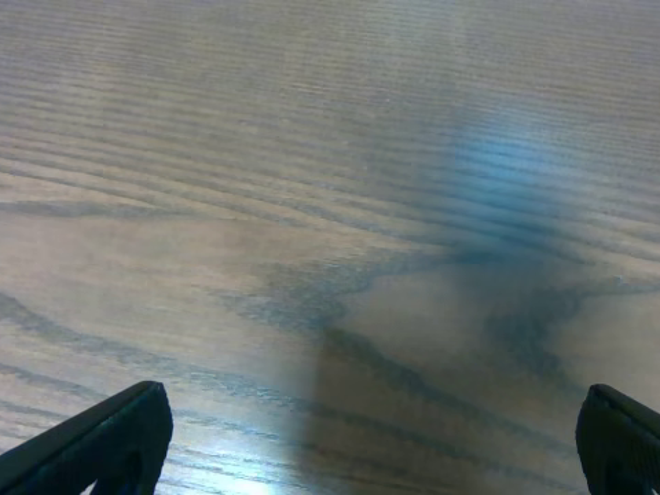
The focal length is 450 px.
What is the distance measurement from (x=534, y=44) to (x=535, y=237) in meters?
0.115

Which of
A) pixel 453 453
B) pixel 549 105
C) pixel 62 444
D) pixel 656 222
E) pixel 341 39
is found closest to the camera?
pixel 62 444

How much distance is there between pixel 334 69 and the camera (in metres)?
0.241

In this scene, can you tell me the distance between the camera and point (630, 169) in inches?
8.00

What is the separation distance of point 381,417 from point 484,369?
1.83 inches

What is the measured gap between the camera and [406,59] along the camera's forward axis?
23.9 cm

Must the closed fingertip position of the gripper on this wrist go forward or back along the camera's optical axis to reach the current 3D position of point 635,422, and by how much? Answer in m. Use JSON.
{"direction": "back", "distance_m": 0.024}

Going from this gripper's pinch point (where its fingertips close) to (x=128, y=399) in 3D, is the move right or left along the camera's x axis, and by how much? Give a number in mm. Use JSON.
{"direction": "left", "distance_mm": 45}

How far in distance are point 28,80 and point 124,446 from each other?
0.251 m

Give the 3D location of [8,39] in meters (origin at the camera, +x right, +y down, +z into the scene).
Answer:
(-0.182, -0.119, 0.271)

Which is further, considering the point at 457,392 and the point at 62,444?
the point at 457,392

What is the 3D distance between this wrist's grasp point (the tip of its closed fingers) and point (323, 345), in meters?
0.095

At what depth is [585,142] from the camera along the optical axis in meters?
0.211

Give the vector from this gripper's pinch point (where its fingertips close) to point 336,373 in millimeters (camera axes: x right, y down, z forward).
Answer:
(-5, 18, 90)

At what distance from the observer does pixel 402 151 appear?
0.718 ft

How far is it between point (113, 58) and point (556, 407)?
0.284 metres

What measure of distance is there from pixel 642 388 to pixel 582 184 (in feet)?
0.309

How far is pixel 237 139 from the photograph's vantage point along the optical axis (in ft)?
0.757

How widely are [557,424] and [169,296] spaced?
0.171m

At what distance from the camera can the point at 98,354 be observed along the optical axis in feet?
0.651

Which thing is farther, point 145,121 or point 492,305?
point 145,121

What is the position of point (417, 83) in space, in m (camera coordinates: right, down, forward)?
(0.047, -0.087, 0.233)

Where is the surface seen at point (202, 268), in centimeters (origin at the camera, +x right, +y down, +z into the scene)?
(-5.7, 1.0, 20.7)

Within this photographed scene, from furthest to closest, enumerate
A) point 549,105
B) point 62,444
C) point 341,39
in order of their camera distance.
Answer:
point 341,39 > point 549,105 > point 62,444

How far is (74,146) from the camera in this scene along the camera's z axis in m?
0.239

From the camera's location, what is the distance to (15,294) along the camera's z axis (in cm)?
21.2
